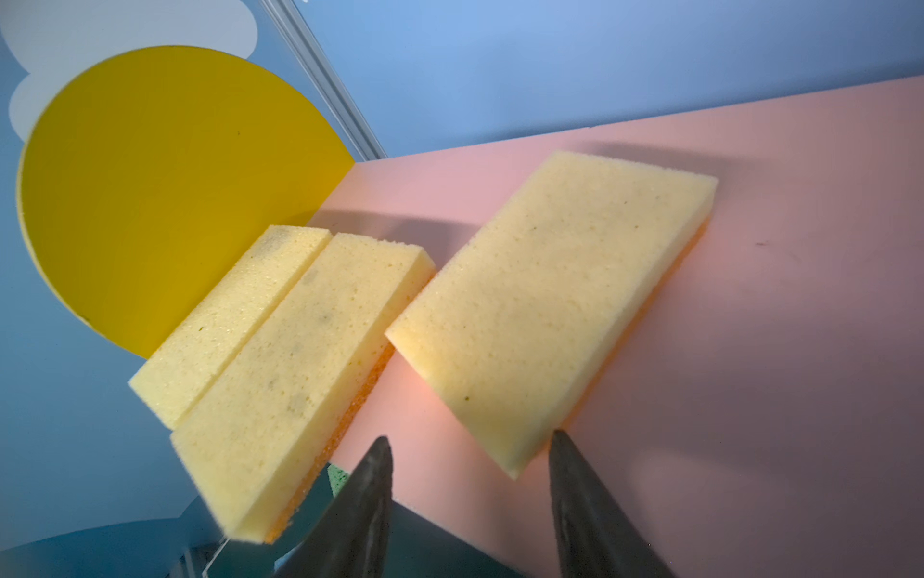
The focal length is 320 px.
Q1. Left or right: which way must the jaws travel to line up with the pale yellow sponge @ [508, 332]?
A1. right

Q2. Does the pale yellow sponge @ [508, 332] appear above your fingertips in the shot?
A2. yes

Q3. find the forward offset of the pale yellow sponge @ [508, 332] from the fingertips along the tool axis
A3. 0.029 m

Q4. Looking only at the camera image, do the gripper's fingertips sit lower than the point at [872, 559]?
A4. no

